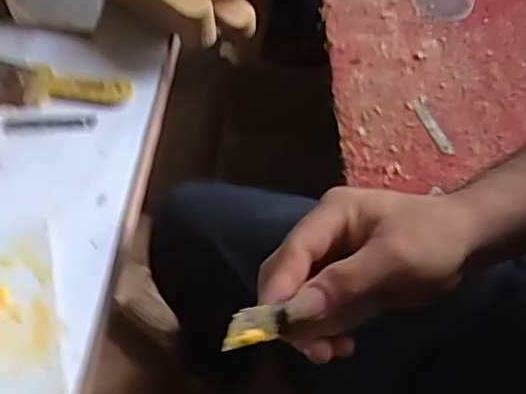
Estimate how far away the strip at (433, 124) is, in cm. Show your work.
Opposite edges: (413, 100), (451, 155)
Real size ≈ 8.7 cm
Size in pixels = √((451 − 413)² + (155 − 100)²) = 67 px
Focal length ≈ 620 px
Distance = focal length × real size ÷ size in pixels = 620 × 8.7 ÷ 67 = 80.5 cm
